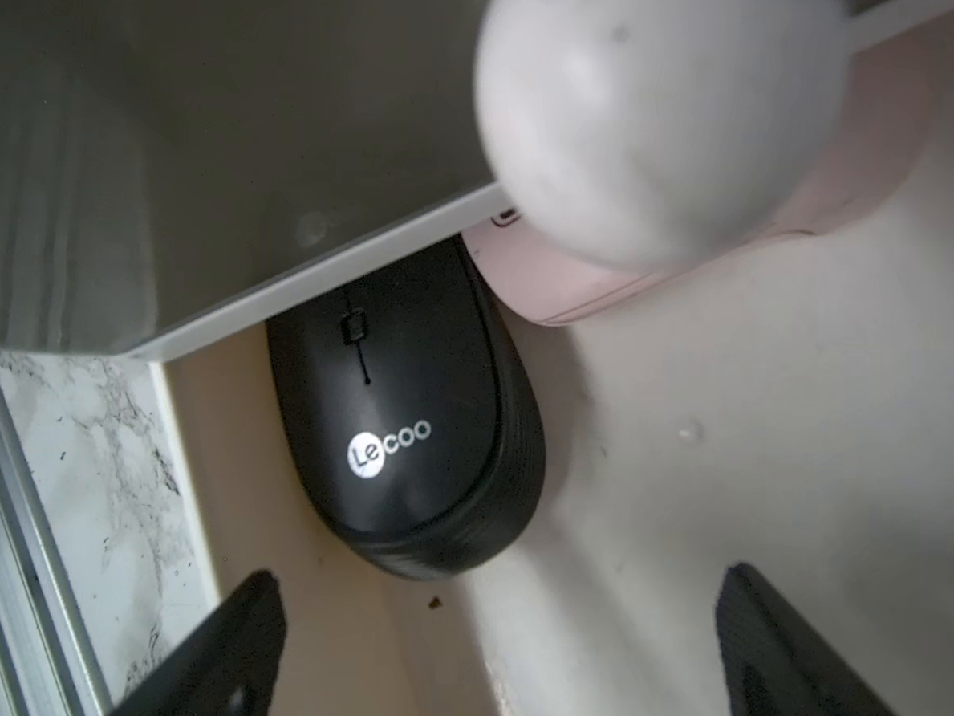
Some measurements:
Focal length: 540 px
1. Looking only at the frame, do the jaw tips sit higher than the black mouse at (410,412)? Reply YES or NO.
NO.
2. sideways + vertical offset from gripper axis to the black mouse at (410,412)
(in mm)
22 to the left and 2 up
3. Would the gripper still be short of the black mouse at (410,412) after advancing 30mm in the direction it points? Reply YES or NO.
YES.
